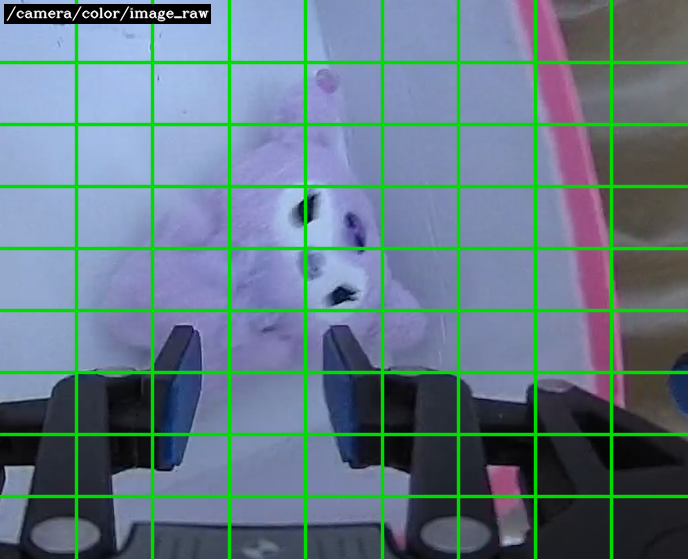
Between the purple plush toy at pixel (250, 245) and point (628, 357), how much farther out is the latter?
27.0cm

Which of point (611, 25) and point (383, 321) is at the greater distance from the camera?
point (611, 25)

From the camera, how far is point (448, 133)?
23.4cm

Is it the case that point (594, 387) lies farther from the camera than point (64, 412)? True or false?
true

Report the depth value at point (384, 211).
26.8cm

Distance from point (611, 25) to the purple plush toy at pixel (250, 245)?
39.0cm

